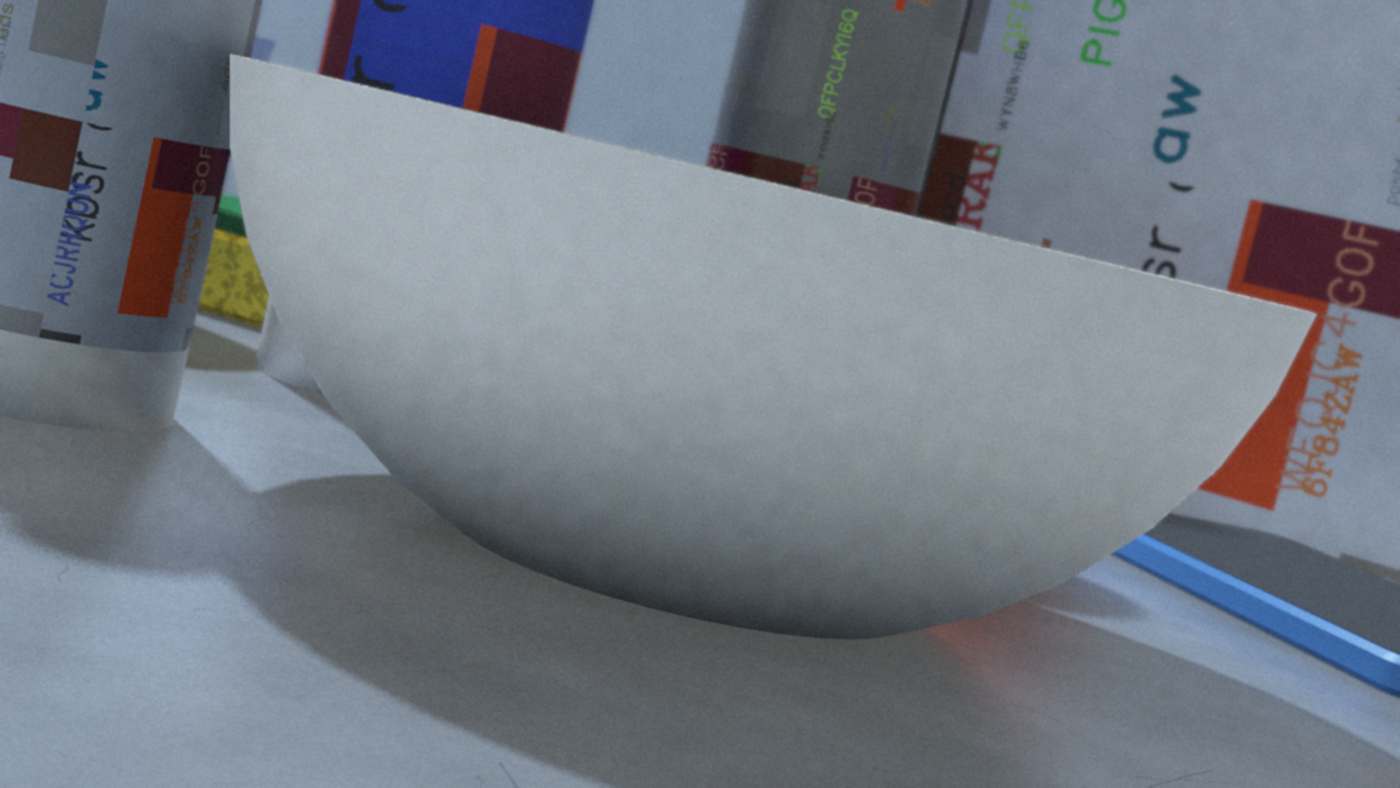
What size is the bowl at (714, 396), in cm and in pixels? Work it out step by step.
Actual size: about 15.0 cm
Endpoints: (267, 289), (1175, 506)
Size in pixels = sqrt((1175 - 267)^2 + (506 - 289)^2) = 934 px
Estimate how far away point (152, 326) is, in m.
0.380
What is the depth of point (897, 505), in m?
0.303
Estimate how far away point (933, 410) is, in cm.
29.2
